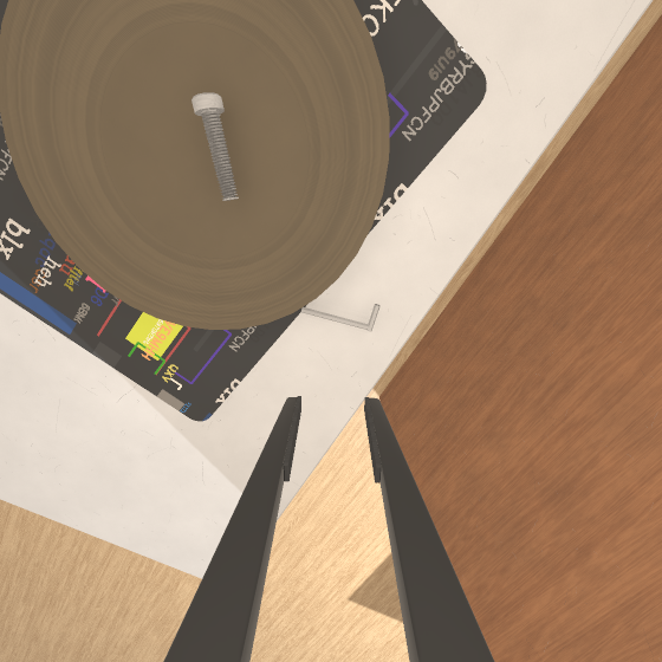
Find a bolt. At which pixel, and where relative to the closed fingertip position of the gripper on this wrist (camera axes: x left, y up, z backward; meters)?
(216, 140), offset (0.075, 0.156, -0.075)

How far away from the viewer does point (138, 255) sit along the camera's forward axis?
0.848 feet

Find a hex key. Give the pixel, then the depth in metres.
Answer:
[345, 320], 0.278 metres

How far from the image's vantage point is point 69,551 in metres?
1.439

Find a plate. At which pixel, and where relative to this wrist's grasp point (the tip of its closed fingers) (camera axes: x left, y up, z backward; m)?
[151,157], offset (0.127, 0.153, -0.092)

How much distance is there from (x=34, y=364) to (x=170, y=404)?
125 mm

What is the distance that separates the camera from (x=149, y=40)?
8.46 inches

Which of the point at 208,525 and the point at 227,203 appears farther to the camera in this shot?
the point at 208,525

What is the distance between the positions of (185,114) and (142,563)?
1811 mm

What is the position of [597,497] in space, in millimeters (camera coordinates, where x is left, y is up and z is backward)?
(-303, -189, -387)

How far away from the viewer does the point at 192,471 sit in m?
0.347

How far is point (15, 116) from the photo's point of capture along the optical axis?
0.220m

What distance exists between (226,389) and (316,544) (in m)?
1.337

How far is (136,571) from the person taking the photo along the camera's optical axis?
147.1 centimetres

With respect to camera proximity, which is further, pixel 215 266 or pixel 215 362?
pixel 215 362

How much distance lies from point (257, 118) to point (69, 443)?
350mm

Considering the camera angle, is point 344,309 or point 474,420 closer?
point 344,309

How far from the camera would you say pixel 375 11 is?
209 mm

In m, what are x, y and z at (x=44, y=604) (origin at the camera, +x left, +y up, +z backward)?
(1.328, -1.268, -1.576)

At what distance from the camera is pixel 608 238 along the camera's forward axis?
56.5 centimetres
